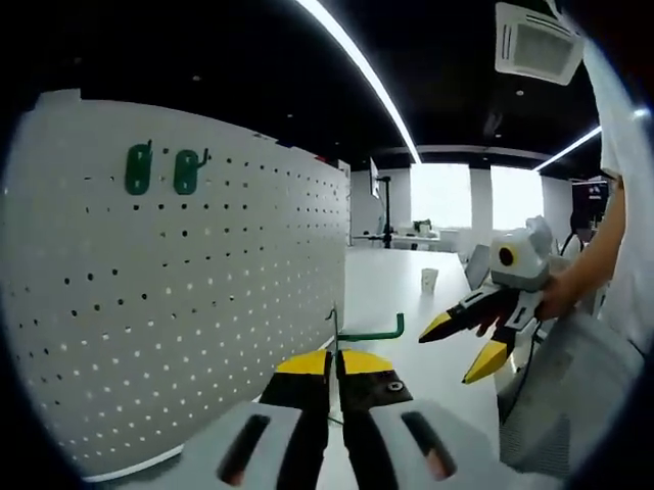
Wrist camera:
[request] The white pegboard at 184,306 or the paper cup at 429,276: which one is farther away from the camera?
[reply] The paper cup.
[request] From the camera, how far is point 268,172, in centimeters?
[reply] Around 26.1 centimeters.
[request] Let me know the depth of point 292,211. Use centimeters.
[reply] Around 31.4 centimeters.
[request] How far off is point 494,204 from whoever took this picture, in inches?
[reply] Around 166.7 inches.
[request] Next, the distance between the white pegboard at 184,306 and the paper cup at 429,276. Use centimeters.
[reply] Around 78.8 centimeters.
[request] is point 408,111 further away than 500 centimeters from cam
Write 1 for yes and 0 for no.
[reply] 0
